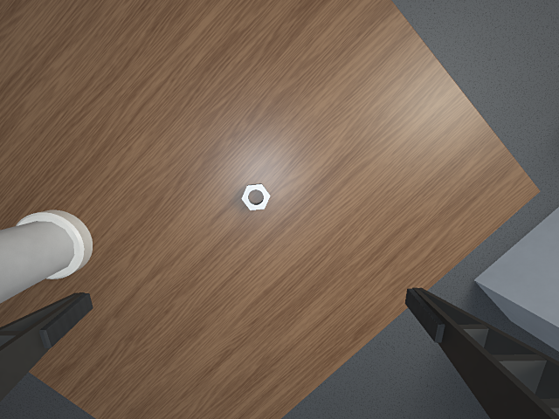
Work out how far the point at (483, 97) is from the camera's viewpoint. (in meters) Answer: approximately 1.204 meters
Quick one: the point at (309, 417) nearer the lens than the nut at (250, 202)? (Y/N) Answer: N
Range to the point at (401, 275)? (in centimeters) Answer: approximately 38.0 centimeters
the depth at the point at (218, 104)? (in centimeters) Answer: approximately 32.4 centimeters
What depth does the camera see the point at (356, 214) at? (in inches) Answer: approximately 14.2 inches
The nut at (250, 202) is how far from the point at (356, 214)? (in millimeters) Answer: approximately 149 millimeters
